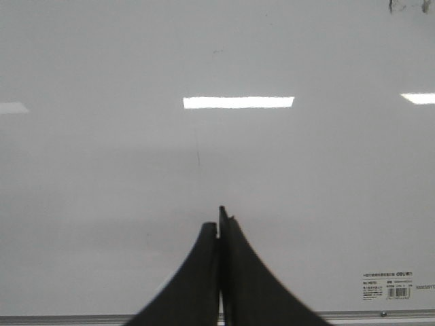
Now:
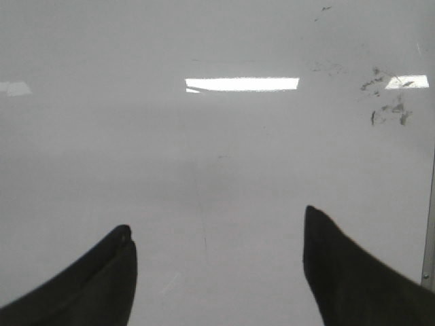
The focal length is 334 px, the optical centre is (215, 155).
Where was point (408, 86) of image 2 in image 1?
out of view
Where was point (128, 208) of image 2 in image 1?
[105, 116]
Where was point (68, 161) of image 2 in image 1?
[35, 57]
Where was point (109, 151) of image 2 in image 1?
[83, 43]
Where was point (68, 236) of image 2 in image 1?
[33, 151]
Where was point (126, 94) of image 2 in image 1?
out of view
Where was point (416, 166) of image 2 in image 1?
out of view
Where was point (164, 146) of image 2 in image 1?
[148, 38]
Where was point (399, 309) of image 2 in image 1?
on the gripper
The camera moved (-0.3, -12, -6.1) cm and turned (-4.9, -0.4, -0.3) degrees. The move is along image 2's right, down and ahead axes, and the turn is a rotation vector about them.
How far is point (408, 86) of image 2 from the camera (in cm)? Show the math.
Match in image 1: out of view, so can't triangulate
Depth by eye ≈ 34.4 cm
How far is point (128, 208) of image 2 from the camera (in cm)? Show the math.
Match in image 1: (105, 116)
Lens distortion: small
Without the rotation = (105, 116) rotated by (4.9, 0.4, 0.3) degrees = (106, 86)
Disparity in y = 86 − 208 = -122 px
Pixels from centre = 86 − 155 = -69 px
Depth = (focal length × move down − pixels from centre × move ahead) ÷ disparity = (334 × (-12) − (-69) × (-6.1)) ÷ (-122) = (-4008 − 420.9) ÷ (-122) = -4428.9 ÷ (-122) = 36.3 cm
